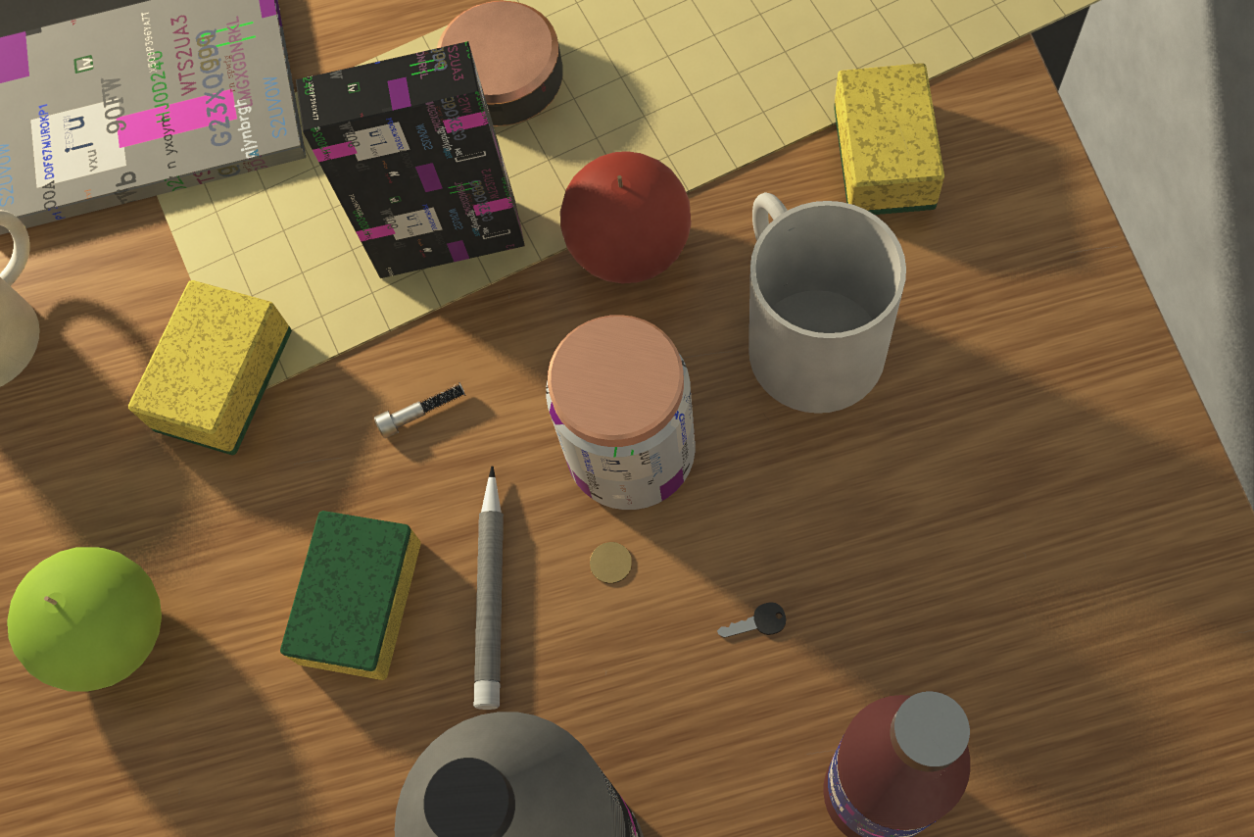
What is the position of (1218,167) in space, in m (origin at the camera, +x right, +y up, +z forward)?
(0.513, 0.218, 1.171)

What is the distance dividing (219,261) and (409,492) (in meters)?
0.219

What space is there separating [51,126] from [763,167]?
1.643ft

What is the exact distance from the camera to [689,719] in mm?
783

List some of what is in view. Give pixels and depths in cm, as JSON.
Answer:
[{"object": "sponge", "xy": [889, 138], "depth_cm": 86.6}, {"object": "can", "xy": [510, 57], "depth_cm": 91.8}]

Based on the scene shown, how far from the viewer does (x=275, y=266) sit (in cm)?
91.2

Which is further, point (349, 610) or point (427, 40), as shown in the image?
point (427, 40)

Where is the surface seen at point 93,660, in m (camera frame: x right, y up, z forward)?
(-0.300, -0.136, 0.759)

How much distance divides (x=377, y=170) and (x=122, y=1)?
1395mm

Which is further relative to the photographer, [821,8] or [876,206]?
[821,8]

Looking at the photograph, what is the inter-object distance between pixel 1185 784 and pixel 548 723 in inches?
15.83

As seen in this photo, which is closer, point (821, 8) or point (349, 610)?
point (349, 610)

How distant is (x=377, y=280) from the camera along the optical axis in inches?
35.51

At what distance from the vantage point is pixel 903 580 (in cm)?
80.3

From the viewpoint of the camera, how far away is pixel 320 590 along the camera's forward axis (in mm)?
793

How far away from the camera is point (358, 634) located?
2.564 feet

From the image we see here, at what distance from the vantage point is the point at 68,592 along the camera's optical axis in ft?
2.489

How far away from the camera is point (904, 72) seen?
2.899 feet
